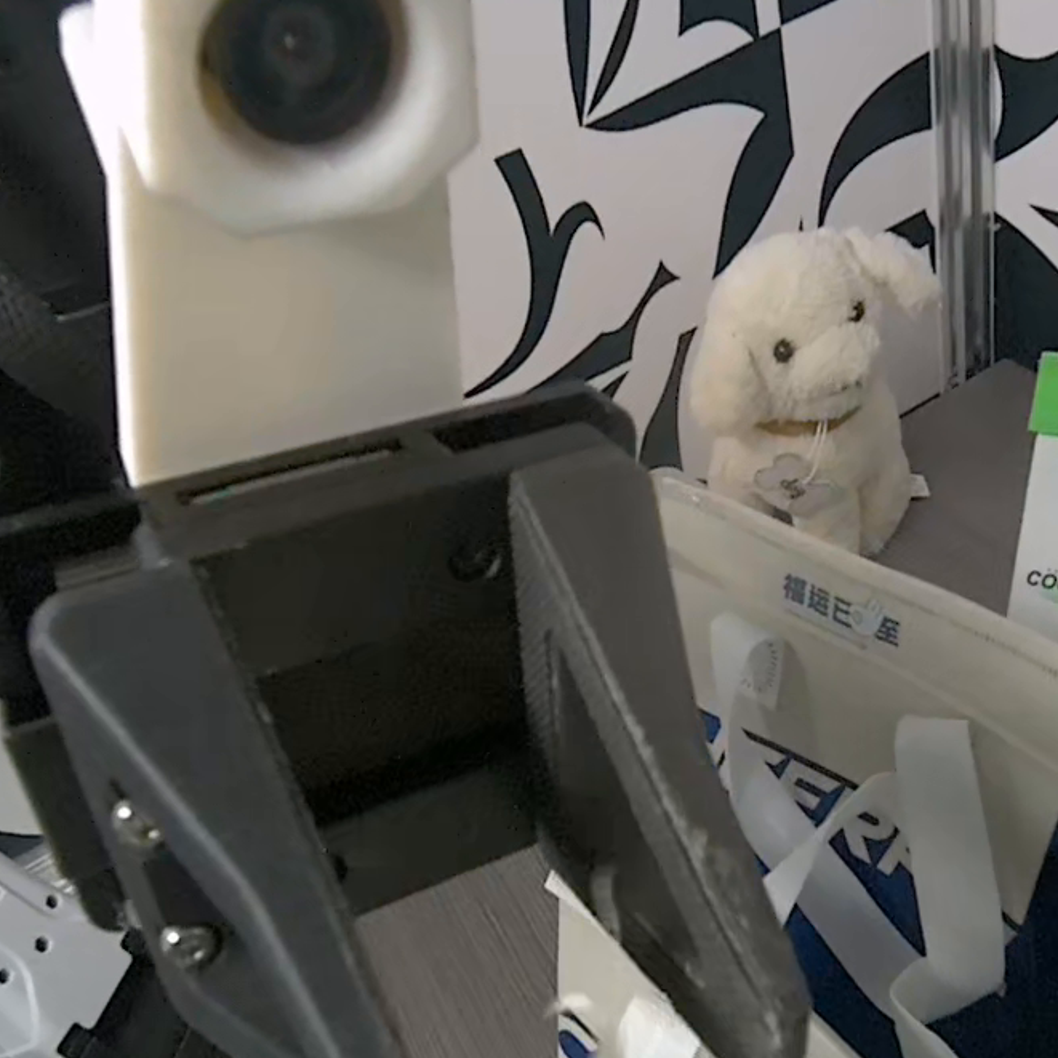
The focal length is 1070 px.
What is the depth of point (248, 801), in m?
0.121
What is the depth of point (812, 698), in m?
0.407
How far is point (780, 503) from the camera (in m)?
0.749
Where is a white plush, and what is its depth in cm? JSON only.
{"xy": [783, 380], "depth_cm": 66.5}
